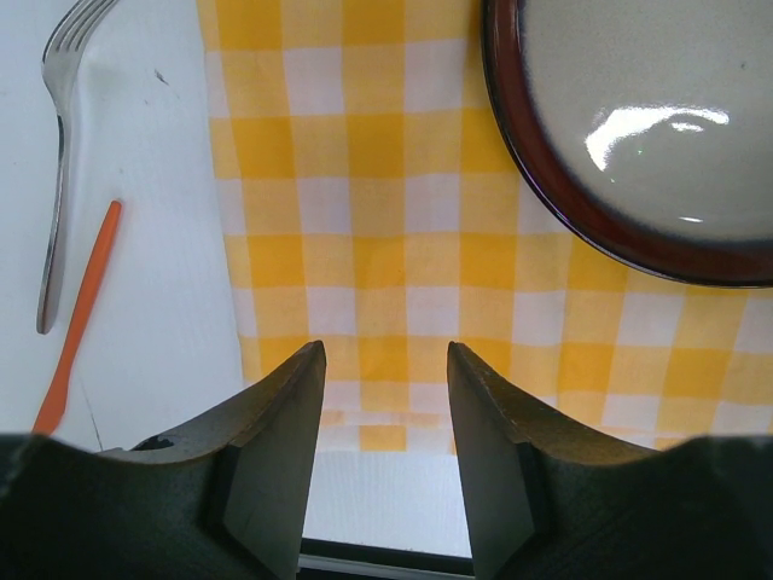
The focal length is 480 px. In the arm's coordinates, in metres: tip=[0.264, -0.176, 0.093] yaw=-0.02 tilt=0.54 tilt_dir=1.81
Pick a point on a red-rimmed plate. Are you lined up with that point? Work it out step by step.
Red-rimmed plate: at (632, 103)
Spot straight below the gripper: (411, 275)
Offset right in the image ≈ 0.085 m
Offset up in the image ≈ 0.075 m
Image right, in the arm's axes = (cos(yaw), sin(yaw)) = (cos(-0.02), sin(-0.02)) = (1.000, -0.020)
Image up, in the arm's axes = (-sin(yaw), cos(yaw)) = (0.020, 1.000)
Move = offset right × image right + offset up × image up = 0.085 × (1.000, -0.020) + 0.075 × (0.020, 1.000) = (0.087, 0.073) m
New position = tip + move = (0.264, -0.176) + (0.087, 0.073) = (0.351, -0.103) m
Distance to move = √(0.087² + 0.073²) = 0.114 m
Lined up (within 0.02 m)? 0.114 ≥ 0.02, so no
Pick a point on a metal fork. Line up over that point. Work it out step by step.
Metal fork: at (65, 47)
Spot straight below the gripper: (411, 275)
Offset right in the image ≈ -0.157 m
Offset up in the image ≈ 0.099 m
Image right, in the arm's axes = (cos(yaw), sin(yaw)) = (cos(-0.02), sin(-0.02)) = (1.000, -0.020)
Image up, in the arm's axes = (-sin(yaw), cos(yaw)) = (0.020, 1.000)
Move = offset right × image right + offset up × image up = -0.157 × (1.000, -0.020) + 0.099 × (0.020, 1.000) = (-0.155, 0.102) m
New position = tip + move = (0.264, -0.176) + (-0.155, 0.102) = (0.109, -0.074) m
Distance to move = √((-0.155)² + 0.102²) = 0.186 m
Lined up before moving (within 0.02 m)? 0.186 ≥ 0.02, so no
